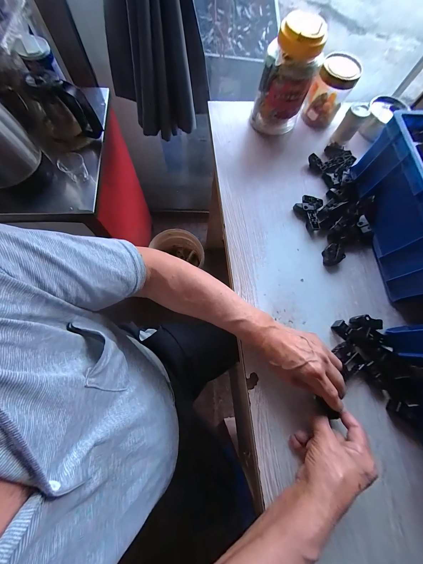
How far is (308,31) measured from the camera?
1.196 feet

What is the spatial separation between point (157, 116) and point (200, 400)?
119.6cm

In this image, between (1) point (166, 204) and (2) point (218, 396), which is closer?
(2) point (218, 396)

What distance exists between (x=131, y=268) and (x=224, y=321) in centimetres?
16.0

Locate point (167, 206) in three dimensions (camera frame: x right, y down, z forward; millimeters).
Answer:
(-263, -450, 1206)

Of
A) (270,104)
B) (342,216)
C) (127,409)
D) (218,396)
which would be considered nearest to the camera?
(127,409)

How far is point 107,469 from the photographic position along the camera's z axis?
0.733 feet

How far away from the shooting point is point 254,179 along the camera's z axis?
468mm

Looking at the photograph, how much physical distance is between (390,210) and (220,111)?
44.9cm

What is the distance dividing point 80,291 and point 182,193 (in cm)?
112.2

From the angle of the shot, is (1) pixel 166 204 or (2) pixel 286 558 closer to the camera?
(2) pixel 286 558

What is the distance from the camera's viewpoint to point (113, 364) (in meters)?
0.277

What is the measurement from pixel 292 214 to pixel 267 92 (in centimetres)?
26.6

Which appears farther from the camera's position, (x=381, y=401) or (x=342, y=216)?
(x=342, y=216)

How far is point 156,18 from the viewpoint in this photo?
432 millimetres

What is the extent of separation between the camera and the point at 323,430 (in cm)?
28.1

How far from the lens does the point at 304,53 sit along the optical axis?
371mm

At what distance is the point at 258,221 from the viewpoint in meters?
0.432

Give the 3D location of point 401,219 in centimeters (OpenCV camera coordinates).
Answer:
(35.0, -11.4, 37.4)

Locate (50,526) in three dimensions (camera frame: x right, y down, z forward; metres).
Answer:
(-0.125, 0.190, 0.157)

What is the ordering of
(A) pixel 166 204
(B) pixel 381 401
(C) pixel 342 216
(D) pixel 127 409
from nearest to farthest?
(D) pixel 127 409, (B) pixel 381 401, (C) pixel 342 216, (A) pixel 166 204

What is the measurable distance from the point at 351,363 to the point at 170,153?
134.7 cm

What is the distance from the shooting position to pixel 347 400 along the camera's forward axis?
34.7 cm
